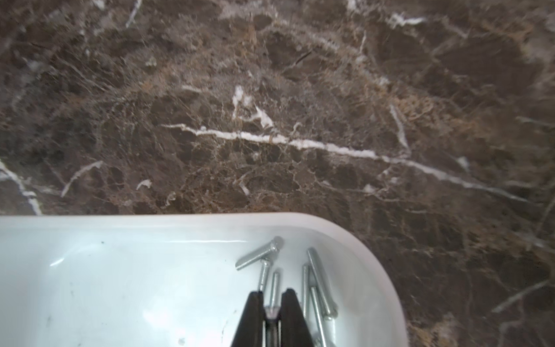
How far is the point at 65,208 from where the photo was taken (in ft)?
0.56

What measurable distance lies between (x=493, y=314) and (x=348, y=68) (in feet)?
0.63

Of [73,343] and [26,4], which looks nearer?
[73,343]

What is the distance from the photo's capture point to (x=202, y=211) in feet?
0.55

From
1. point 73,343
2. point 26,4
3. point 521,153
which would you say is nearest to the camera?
point 73,343

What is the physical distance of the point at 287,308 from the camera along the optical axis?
0.08 metres

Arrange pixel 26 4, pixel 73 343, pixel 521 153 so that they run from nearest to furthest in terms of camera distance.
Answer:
pixel 73 343
pixel 521 153
pixel 26 4

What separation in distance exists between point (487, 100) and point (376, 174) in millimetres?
103

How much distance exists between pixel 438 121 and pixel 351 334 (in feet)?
0.52

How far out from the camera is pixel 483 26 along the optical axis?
0.19 metres

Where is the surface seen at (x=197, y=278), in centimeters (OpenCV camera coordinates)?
(-5.8, 7.1, 15.8)

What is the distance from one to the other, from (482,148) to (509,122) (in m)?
0.03

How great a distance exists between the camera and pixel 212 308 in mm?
154

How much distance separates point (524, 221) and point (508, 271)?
0.04 meters

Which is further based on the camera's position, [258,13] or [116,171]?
[258,13]

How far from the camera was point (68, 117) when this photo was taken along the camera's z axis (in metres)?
0.18

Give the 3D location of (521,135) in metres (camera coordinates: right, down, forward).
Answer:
(0.181, -0.026, 0.174)

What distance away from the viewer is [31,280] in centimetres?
16.1

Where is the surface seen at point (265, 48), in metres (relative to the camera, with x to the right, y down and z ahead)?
(-0.011, -0.099, 0.192)

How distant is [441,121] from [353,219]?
0.10m

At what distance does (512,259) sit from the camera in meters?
0.16

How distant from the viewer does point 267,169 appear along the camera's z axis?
17.4cm

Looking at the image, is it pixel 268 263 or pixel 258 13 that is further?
pixel 258 13
